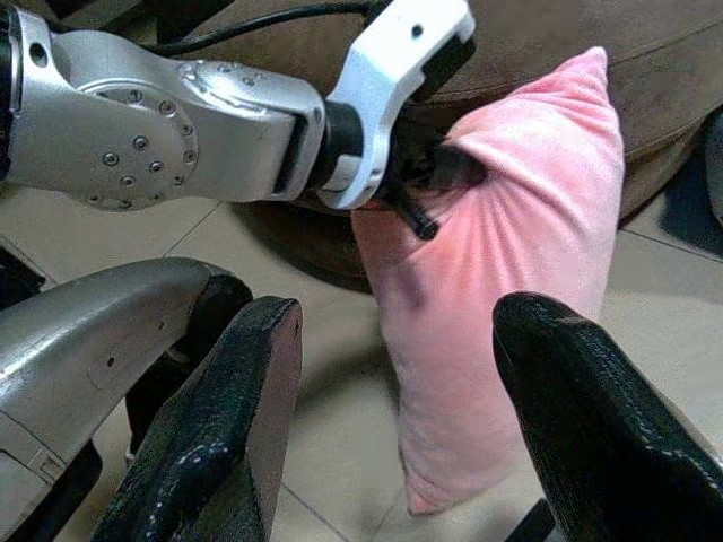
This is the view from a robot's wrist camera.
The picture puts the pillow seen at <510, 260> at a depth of 33.7 centimetres.
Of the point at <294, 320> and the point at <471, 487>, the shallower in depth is the point at <294, 320>.
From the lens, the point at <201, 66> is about 19.5 centimetres away.
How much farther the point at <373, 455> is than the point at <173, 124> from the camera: 37.6 centimetres.
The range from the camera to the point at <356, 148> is 23.5 centimetres.
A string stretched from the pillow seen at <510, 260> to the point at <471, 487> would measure 25.7 centimetres.
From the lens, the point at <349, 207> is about 25.4 centimetres away.
